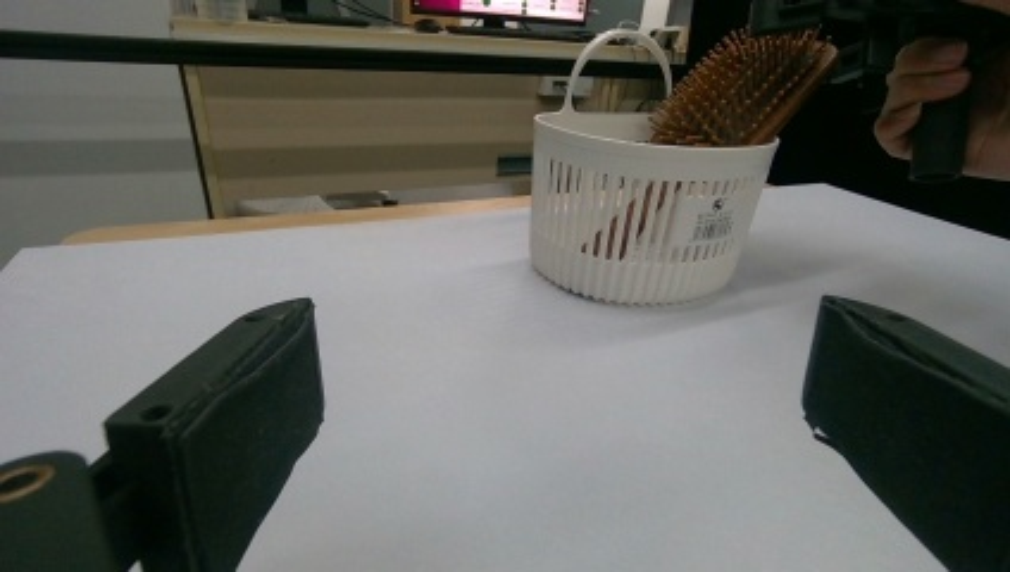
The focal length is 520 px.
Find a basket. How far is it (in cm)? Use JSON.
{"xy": [644, 206], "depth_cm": 29.3}
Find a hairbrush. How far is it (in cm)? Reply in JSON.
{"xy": [749, 86], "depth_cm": 34.5}
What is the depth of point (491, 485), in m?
0.19
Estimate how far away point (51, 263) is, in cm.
32.8
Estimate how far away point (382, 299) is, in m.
0.32
